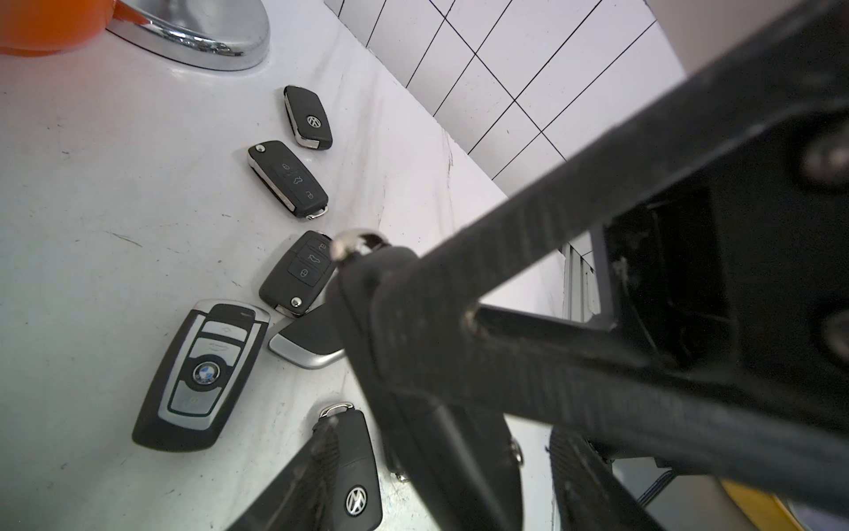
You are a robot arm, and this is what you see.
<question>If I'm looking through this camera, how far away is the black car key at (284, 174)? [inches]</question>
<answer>about 9 in</answer>
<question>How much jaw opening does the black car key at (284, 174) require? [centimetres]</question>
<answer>about 3 cm</answer>
